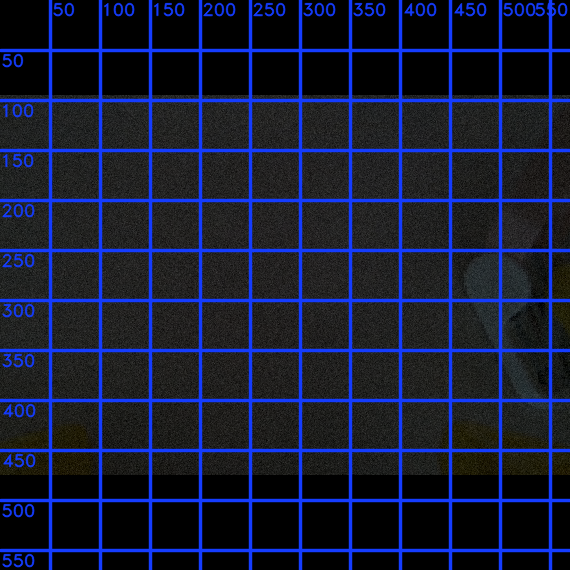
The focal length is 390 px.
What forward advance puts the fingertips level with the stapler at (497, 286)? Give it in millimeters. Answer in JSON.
{"value_mm": 68}
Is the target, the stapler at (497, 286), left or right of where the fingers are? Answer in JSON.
{"value": "right"}
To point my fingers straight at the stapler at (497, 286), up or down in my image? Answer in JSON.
{"value": "up"}
